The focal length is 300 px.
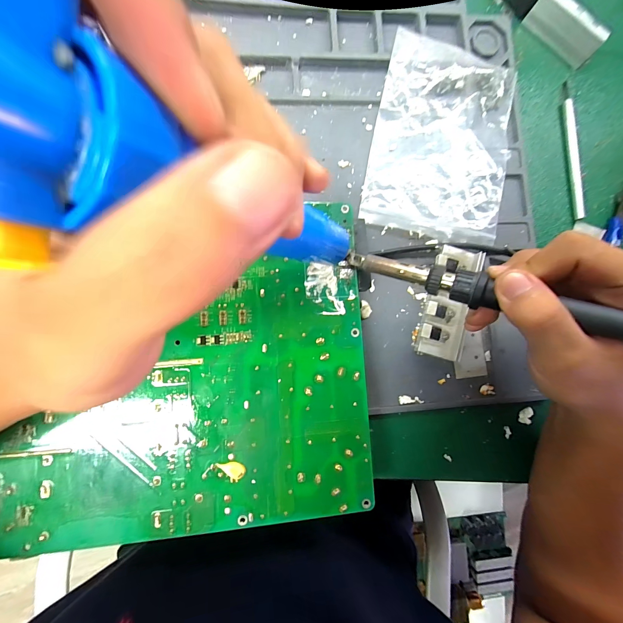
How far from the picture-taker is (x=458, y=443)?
0.25m

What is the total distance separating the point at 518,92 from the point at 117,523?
47.0 cm

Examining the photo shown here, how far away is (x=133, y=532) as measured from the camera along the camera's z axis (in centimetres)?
18.4

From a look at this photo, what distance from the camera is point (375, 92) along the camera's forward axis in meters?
0.26

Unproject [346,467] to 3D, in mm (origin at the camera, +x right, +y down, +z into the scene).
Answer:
(24, 106, 202)

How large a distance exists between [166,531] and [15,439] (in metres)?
0.11

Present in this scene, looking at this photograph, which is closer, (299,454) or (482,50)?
(299,454)

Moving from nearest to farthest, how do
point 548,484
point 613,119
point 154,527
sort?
point 154,527 < point 548,484 < point 613,119

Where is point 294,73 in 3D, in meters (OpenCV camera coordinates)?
(-0.015, -0.204, 0.255)

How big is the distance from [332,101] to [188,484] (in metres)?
0.32

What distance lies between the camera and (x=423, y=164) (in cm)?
26.2

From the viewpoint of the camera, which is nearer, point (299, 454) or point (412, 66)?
point (299, 454)

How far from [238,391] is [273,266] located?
3.51 inches

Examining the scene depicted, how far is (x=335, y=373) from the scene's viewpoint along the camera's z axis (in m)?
0.21

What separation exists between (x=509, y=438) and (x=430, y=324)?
4.76 inches

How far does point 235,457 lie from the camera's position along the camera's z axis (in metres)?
0.19

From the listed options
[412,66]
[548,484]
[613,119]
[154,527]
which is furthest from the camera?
[613,119]

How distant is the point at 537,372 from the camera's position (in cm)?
16.7

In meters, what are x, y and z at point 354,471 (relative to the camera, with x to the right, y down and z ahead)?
(0.029, 0.109, 0.203)

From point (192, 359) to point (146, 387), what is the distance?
3.3cm

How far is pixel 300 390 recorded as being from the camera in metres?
0.20

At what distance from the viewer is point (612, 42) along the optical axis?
301 mm

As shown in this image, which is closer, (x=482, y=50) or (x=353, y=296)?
(x=353, y=296)
